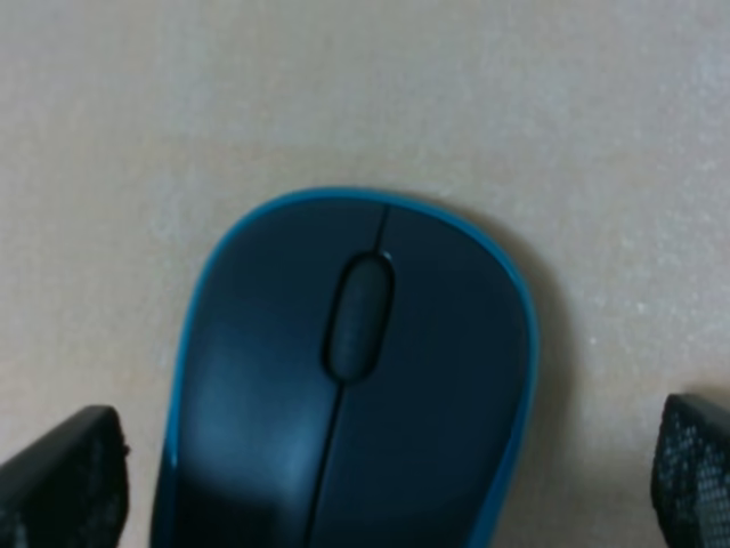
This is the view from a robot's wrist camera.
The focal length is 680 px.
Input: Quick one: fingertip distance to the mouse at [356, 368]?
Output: 1.9 cm
